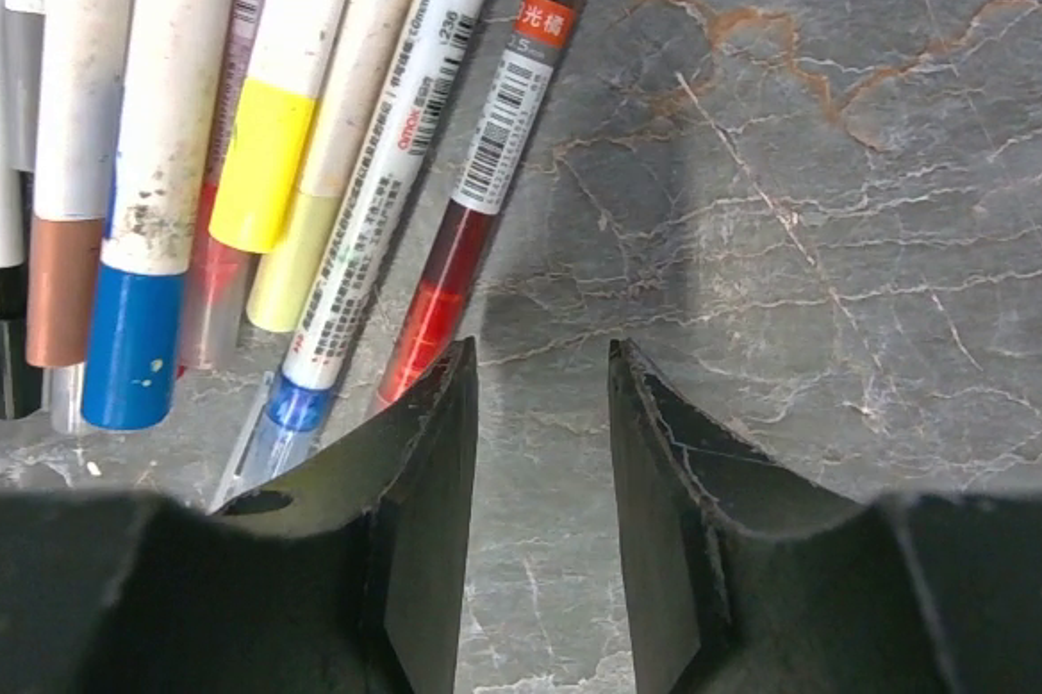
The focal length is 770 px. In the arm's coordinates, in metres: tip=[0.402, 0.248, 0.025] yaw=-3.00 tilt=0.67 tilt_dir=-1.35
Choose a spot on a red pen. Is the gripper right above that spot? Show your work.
Red pen: pixel (495, 161)
Going straight down, the gripper lands at: (547, 336)
Offset right in the image ~ -0.010 m
Offset up in the image ~ 0.037 m
Image right, in the arm's axes = (cos(yaw), sin(yaw)) = (cos(-3.00), sin(-3.00)) = (-0.990, -0.141)
Image up, in the arm's axes = (-sin(yaw), cos(yaw)) = (0.141, -0.990)
Move = offset right * image right + offset up * image up = -0.010 * (-0.990, -0.141) + 0.037 * (0.141, -0.990) = (0.015, -0.035) m
Target = tip + move = (0.402, 0.248) + (0.015, -0.035) = (0.417, 0.213) m
Length of the move = sqrt(0.015**2 + (-0.035)**2) = 0.038 m
Lined up (within 0.02 m)? 0.038 >= 0.02, so no
